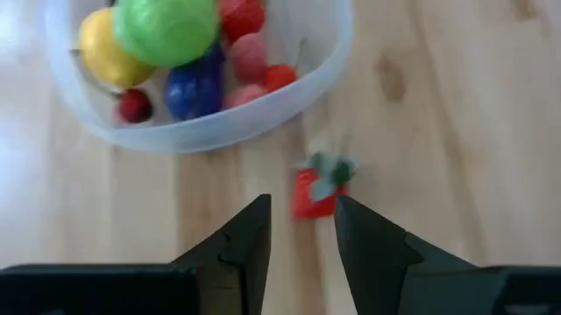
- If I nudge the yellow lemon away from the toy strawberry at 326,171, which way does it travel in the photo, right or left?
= left
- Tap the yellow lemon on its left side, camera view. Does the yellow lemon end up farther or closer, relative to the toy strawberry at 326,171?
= closer
